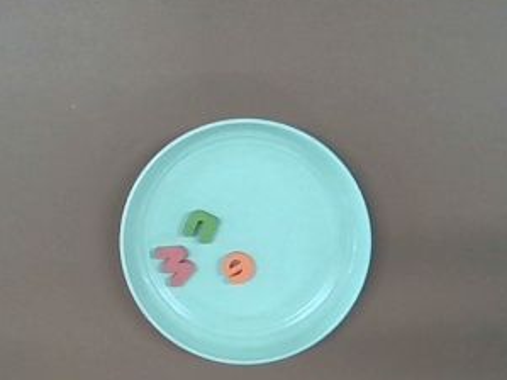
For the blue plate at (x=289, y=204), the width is 7.8 inches.
